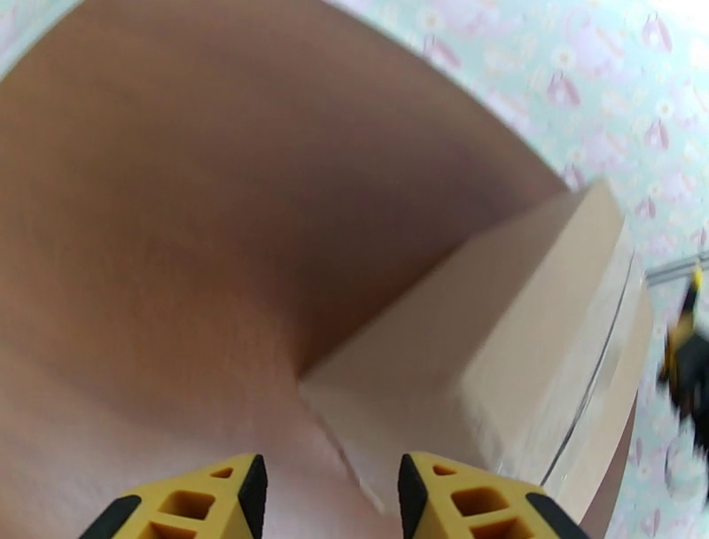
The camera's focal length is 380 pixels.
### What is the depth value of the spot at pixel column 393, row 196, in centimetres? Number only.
32.8

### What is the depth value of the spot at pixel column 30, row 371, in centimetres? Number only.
17.3

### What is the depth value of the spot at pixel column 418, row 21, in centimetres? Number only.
39.4

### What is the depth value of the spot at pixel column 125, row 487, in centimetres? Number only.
18.5

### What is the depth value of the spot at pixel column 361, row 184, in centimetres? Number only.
31.5

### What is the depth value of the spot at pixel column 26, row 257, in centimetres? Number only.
18.5

